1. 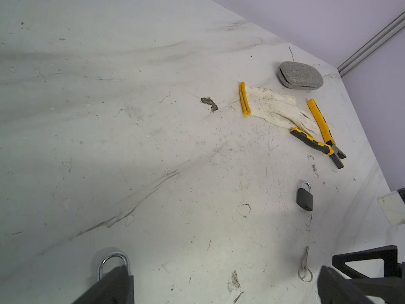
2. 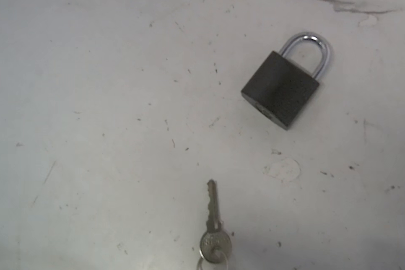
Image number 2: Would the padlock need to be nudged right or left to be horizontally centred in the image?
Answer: left
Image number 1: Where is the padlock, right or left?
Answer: left
